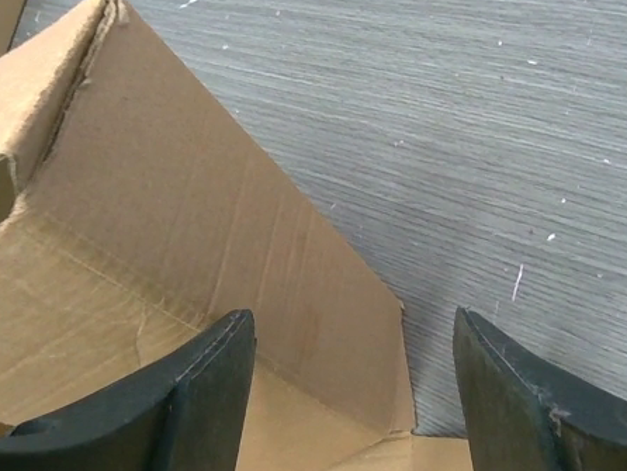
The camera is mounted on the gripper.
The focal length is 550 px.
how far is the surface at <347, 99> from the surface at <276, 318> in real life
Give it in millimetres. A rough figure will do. 178 millimeters
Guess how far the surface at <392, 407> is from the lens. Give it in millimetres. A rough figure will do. 238 millimeters
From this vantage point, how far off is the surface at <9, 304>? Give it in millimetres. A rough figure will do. 119 millimeters
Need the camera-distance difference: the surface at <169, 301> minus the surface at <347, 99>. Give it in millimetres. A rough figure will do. -181 millimeters
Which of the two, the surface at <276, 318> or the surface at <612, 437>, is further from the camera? the surface at <276, 318>
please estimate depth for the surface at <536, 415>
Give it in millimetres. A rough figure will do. 78 millimeters
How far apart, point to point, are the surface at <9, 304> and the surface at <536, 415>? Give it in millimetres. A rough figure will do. 105 millimeters
